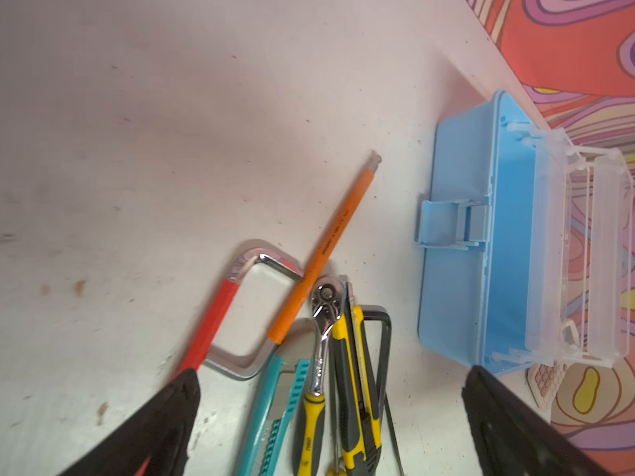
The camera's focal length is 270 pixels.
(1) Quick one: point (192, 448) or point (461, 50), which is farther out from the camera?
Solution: Point (461, 50).
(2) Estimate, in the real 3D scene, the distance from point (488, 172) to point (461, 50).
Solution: 20.7 centimetres.
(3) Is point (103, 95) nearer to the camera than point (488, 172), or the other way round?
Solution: Point (103, 95).
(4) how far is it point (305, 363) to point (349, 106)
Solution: 20.8 centimetres.
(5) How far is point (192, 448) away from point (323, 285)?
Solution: 12.8 centimetres.
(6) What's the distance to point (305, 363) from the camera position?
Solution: 20.3 centimetres.
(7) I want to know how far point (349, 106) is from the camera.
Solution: 24.0 centimetres.
